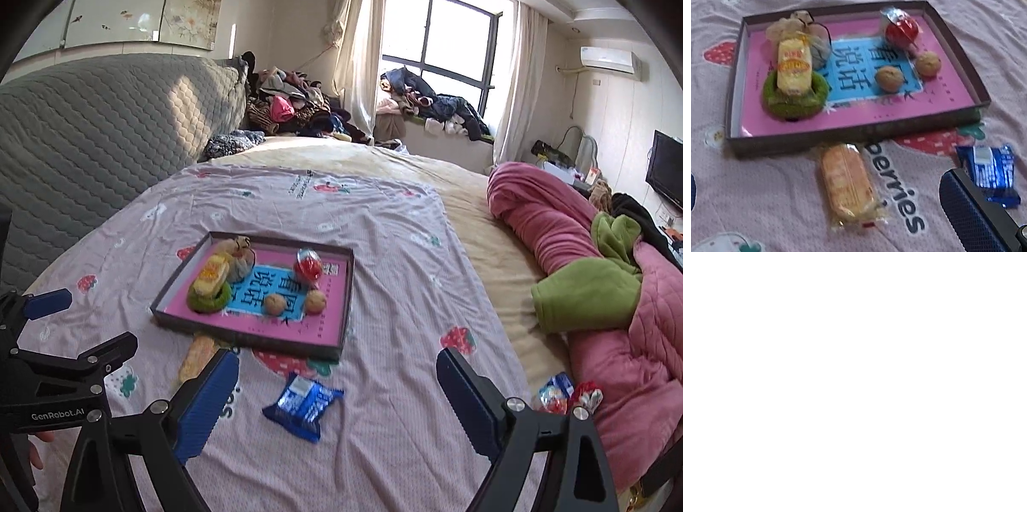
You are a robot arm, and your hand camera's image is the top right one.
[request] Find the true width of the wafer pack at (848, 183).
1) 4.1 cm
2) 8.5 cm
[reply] 1
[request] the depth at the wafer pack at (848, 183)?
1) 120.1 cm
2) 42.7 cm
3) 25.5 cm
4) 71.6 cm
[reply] 3
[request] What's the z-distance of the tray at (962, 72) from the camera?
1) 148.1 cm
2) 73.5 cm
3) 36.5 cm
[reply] 3
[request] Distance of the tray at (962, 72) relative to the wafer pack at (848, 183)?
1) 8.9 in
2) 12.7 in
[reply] 1
